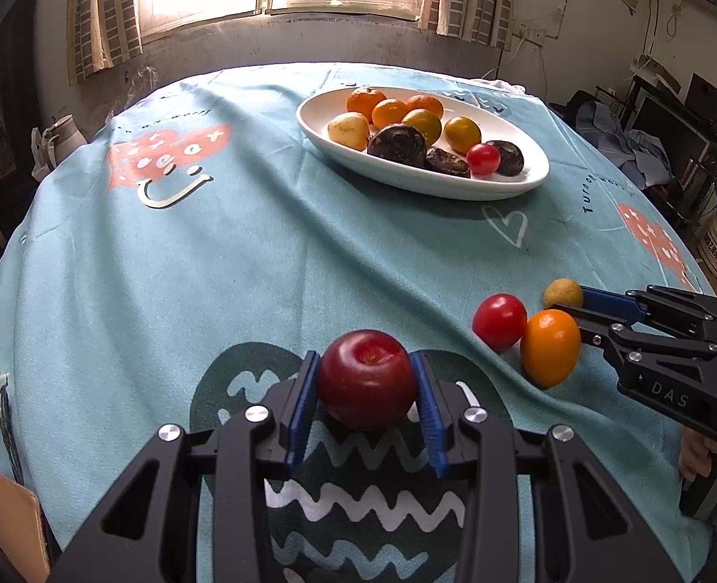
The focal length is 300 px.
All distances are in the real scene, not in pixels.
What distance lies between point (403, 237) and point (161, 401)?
170 mm

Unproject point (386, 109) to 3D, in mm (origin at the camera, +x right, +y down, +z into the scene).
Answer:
(28, -184, 262)

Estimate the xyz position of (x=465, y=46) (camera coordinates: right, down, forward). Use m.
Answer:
(0.406, -0.938, 0.804)

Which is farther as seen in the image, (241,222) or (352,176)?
(352,176)

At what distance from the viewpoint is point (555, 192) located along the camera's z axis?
25.2 cm

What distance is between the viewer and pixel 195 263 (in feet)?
0.542

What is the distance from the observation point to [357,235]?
18.1cm

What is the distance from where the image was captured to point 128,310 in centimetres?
13.7

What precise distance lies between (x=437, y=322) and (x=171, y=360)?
140 millimetres

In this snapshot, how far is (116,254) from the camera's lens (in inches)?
6.19

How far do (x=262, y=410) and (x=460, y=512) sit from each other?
9.3cm

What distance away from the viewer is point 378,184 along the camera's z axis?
0.222 meters

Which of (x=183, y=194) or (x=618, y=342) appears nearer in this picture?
(x=618, y=342)

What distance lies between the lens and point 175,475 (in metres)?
0.052

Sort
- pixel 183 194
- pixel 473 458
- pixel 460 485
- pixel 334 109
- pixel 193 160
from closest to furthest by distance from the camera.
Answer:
1. pixel 473 458
2. pixel 460 485
3. pixel 183 194
4. pixel 193 160
5. pixel 334 109

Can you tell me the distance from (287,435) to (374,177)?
7.07 inches

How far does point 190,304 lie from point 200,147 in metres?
0.189

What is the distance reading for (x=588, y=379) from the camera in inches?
5.31

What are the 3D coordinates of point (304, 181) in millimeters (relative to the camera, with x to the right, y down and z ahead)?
(-38, -77, 198)

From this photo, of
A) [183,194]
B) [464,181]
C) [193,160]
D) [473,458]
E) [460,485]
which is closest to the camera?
[473,458]

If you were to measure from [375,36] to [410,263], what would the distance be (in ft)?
3.537

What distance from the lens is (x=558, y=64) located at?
0.812m

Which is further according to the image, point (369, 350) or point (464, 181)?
point (464, 181)
